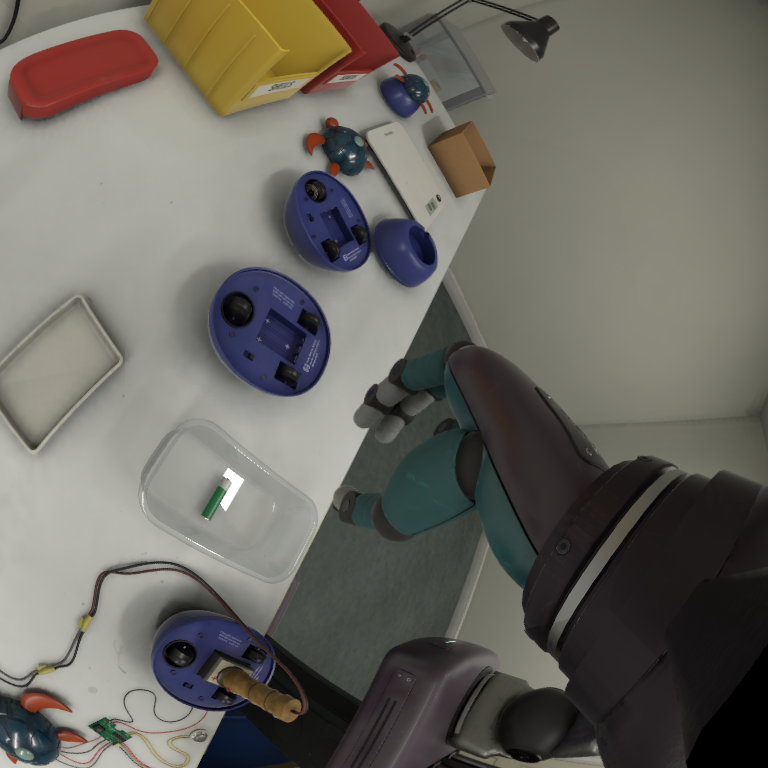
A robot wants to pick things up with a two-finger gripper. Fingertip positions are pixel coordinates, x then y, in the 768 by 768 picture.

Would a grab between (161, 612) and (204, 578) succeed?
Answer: No

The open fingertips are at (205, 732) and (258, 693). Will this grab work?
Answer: No

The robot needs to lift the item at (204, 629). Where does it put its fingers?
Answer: [[238, 722], [307, 665]]

